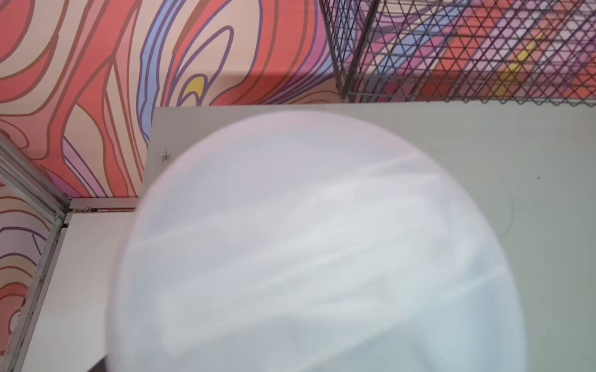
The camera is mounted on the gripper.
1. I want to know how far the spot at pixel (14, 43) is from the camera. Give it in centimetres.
30.3
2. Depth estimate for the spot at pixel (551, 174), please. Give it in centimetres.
19.5
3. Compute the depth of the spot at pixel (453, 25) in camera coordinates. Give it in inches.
14.3
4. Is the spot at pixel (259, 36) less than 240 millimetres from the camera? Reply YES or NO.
NO.
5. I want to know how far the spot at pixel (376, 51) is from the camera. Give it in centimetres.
37.6
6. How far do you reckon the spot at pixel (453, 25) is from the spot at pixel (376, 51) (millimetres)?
90
